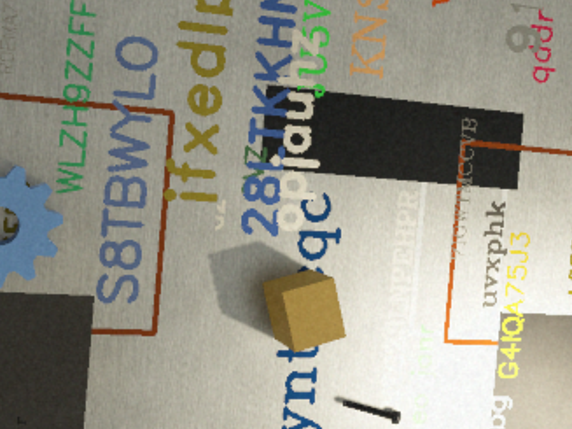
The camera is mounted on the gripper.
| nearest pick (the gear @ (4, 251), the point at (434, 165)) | the gear @ (4, 251) |
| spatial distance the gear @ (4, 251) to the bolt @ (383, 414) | 6.7 inches |
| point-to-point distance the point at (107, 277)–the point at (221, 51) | 3.9 inches |
